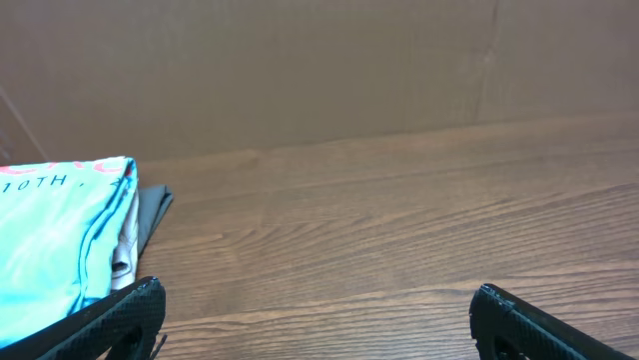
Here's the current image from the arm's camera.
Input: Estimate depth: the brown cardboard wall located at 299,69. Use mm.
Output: 546 mm
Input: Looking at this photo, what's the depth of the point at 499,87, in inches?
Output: 23.9 in
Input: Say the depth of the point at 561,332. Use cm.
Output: 6.4 cm
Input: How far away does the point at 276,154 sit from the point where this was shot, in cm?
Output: 58.4 cm
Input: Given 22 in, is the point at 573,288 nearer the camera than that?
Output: Yes
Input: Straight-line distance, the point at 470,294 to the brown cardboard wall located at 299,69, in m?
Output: 0.422 m
